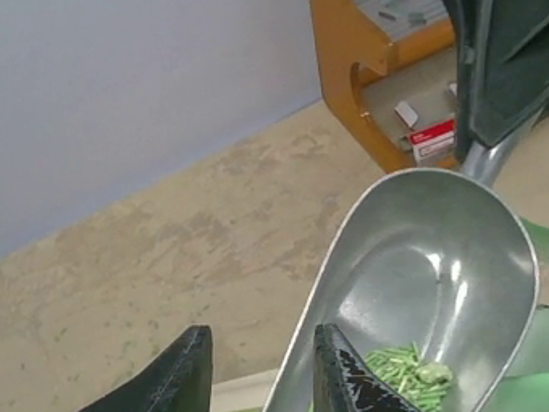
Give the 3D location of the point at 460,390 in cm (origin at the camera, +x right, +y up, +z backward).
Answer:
(7.1, -7.0, -23.5)

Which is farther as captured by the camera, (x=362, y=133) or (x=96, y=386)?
(x=362, y=133)

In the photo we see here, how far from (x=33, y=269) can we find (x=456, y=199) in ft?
1.900

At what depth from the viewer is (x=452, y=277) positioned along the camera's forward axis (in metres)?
0.253

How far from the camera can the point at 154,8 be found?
0.626m

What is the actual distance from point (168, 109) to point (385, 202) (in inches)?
19.87

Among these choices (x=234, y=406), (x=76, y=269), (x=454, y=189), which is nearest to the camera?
(x=454, y=189)

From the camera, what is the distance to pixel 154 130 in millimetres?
717

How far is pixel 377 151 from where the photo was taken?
2.246 ft

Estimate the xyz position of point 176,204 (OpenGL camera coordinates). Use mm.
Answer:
(-111, 1, -724)

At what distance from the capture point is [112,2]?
0.603m

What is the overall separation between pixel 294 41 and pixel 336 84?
71mm

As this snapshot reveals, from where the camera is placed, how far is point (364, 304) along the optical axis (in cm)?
24.7

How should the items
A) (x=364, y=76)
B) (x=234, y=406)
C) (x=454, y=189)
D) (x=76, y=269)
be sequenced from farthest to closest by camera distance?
(x=364, y=76), (x=76, y=269), (x=234, y=406), (x=454, y=189)

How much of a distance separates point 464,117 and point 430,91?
498 millimetres

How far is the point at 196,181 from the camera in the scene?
739mm

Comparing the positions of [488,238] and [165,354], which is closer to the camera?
[165,354]

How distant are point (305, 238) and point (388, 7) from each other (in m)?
0.246

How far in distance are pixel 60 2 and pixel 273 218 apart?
29.6 centimetres

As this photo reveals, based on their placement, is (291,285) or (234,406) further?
(291,285)

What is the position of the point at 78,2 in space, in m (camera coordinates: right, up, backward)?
(-0.180, 0.187, -0.590)

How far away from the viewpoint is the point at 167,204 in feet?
2.384

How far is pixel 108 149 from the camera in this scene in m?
0.707
